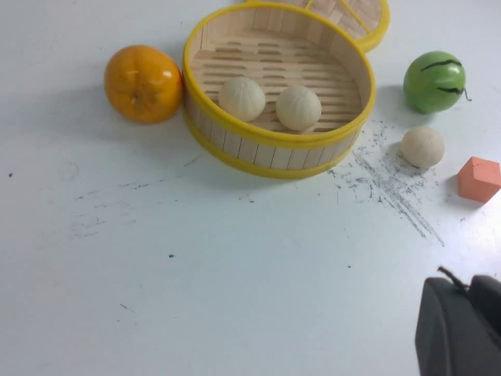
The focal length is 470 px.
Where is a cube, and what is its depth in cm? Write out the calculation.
Pixel: (479, 175)
Opposite edges: (474, 200), (485, 159)
Size in the image = sqrt((485 - 474)^2 + (200 - 159)^2) = 42 px
True size ≈ 4.8 cm
Distance = focal length * true size / size in the image = 470 * 4.8 / 42 = 53.7 cm
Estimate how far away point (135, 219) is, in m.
0.46
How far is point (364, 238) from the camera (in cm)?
50.2
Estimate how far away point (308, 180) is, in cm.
53.1
